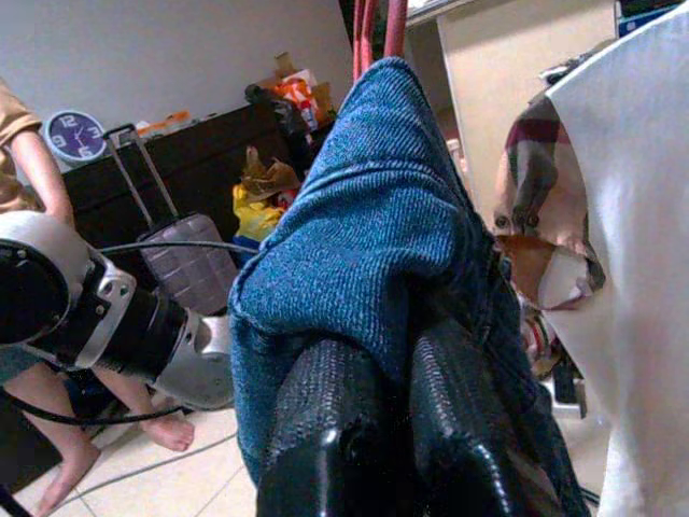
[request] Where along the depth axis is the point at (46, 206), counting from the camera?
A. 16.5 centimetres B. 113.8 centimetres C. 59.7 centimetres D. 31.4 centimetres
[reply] B
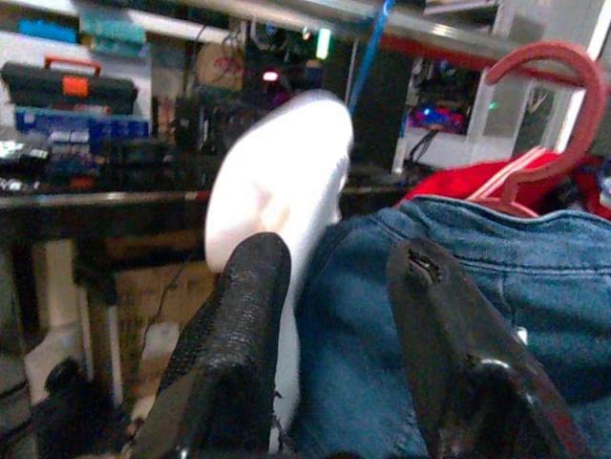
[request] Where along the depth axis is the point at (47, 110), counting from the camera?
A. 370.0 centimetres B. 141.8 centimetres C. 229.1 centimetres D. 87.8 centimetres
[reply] D
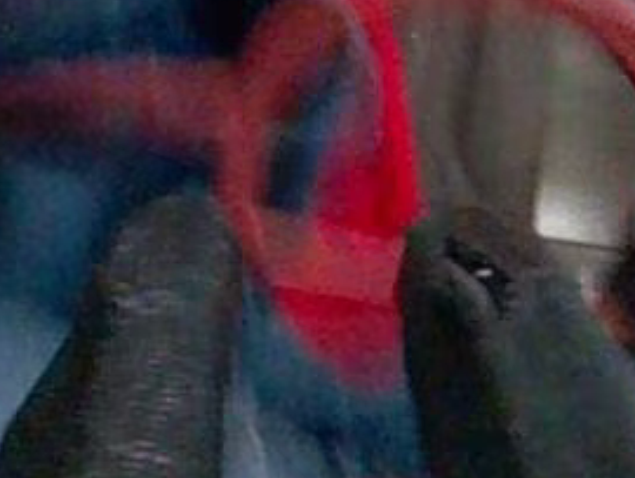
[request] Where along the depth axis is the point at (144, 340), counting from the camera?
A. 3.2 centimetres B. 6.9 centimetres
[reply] B
